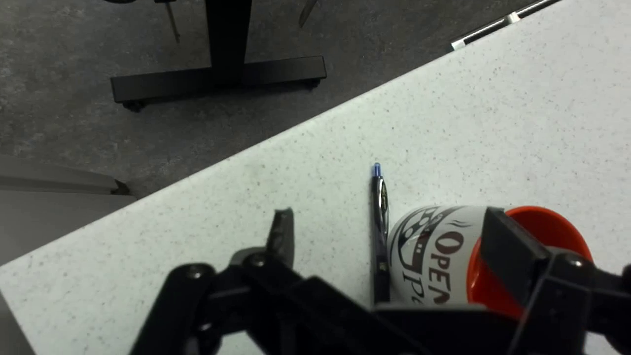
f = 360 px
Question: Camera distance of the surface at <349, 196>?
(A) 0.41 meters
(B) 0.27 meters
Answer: (B) 0.27 meters

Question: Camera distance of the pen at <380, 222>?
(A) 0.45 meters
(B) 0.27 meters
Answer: (B) 0.27 meters

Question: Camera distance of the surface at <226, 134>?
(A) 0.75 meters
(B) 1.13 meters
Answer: (B) 1.13 meters

